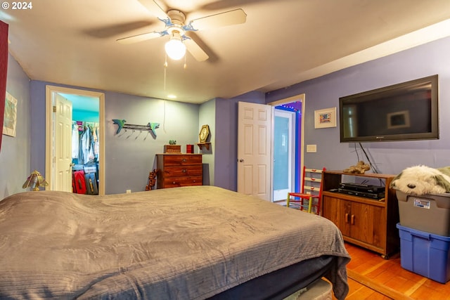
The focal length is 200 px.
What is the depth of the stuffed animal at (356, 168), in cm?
245.5
